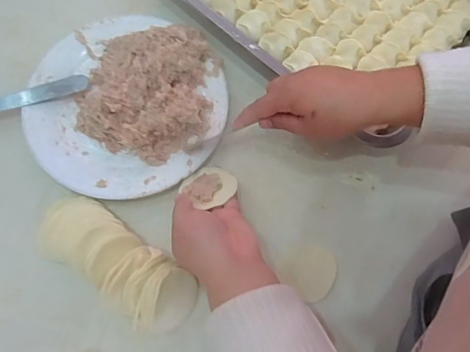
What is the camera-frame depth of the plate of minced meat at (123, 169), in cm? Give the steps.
Edge pixels: (20, 111), (228, 109)
Real size across the view ≈ 23.5 cm
Size in pixels = √((228 − 20)² + (111 − 109)²) = 208 px
Focal length ≈ 410 px
Depth = focal length × real size / size in pixels = 410 × 23.5 / 208 = 46.3 cm
